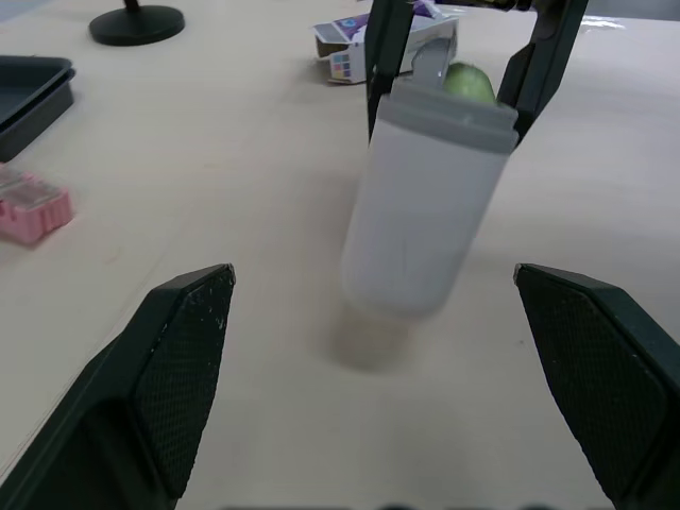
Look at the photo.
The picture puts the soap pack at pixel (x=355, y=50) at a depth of 35.0 centimeters.
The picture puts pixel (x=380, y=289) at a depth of 14.7 centimeters.
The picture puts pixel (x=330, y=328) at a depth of 19.3 centimeters.
